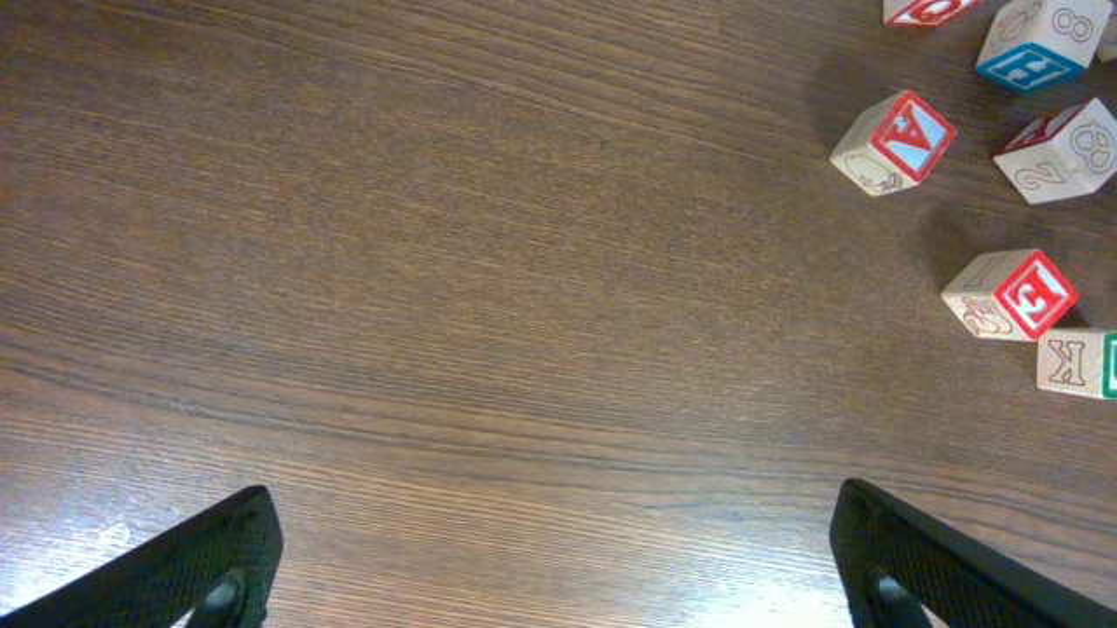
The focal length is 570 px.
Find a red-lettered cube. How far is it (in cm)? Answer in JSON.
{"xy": [1009, 295], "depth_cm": 24.4}
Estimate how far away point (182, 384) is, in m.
0.243
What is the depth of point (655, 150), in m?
0.260
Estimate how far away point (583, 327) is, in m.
0.259
